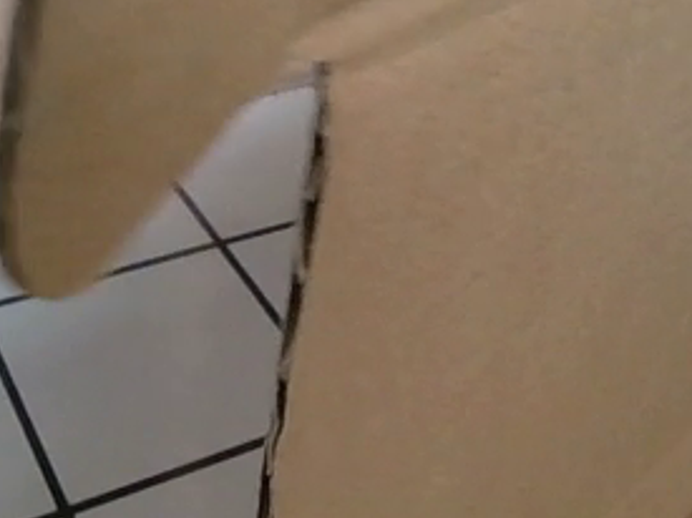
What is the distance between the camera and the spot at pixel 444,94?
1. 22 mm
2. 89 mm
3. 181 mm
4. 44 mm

2

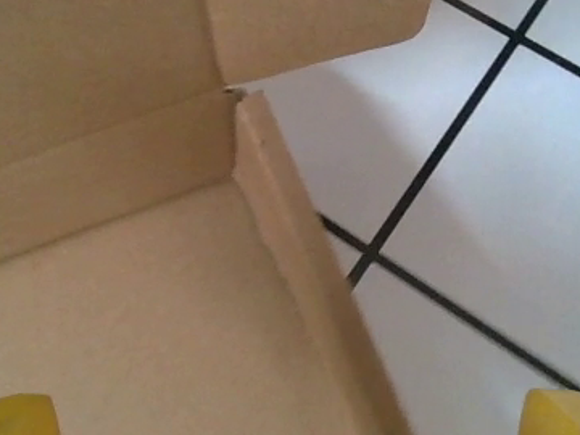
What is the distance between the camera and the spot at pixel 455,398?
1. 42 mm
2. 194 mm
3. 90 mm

2

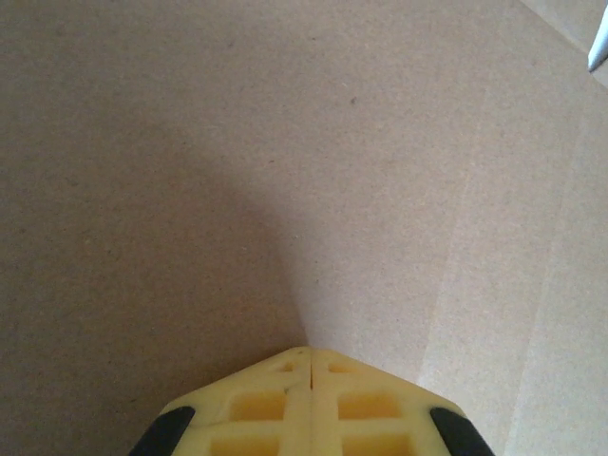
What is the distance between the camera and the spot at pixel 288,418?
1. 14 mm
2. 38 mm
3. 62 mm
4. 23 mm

3

